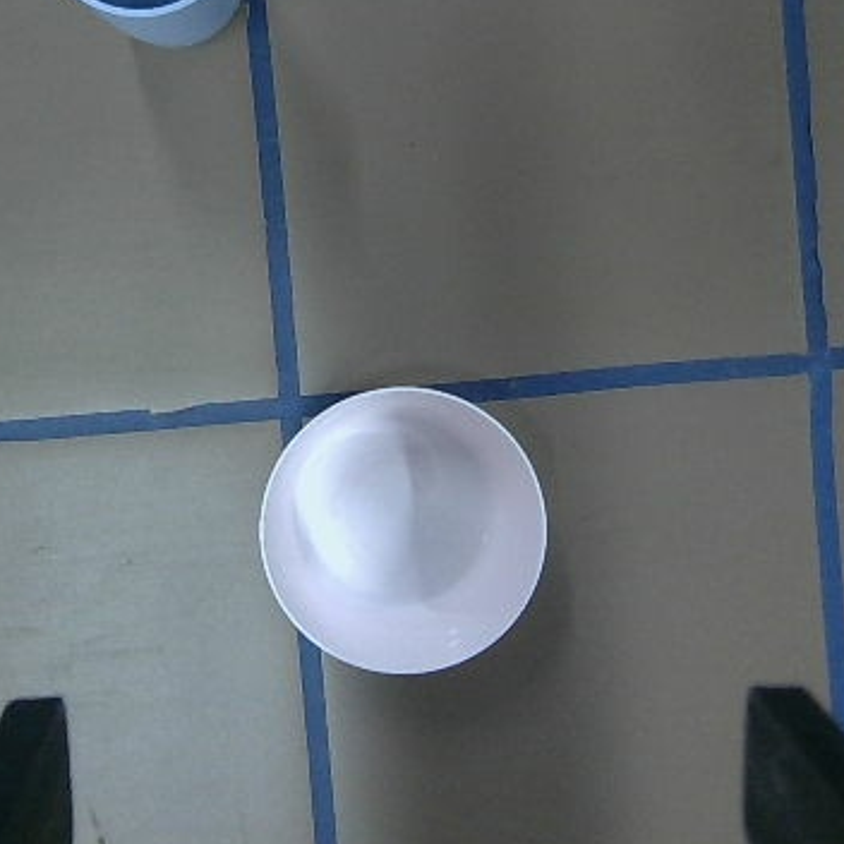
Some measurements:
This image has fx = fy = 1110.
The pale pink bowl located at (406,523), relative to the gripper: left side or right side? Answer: right
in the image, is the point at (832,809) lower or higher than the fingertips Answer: lower
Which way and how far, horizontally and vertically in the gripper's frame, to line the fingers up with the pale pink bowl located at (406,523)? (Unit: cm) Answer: right 2.7 cm; down 7.4 cm
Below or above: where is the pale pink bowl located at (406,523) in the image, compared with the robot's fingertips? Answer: above
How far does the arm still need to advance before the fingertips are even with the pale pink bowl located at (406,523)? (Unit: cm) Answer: 33.7 cm
